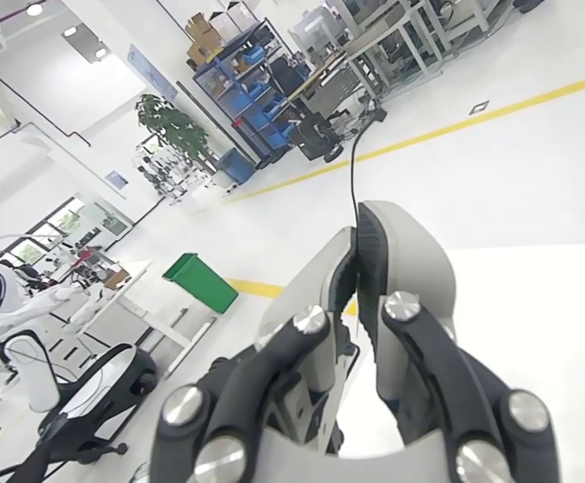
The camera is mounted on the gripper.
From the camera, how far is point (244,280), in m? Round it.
Looking through the camera, point (244,280) is about 2.9 metres away.

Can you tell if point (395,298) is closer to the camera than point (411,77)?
yes

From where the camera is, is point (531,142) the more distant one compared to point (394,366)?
yes

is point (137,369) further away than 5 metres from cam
no

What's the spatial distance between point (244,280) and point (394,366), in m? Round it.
Straight-line distance, point (244,280) to point (394,366): 2.9 metres.

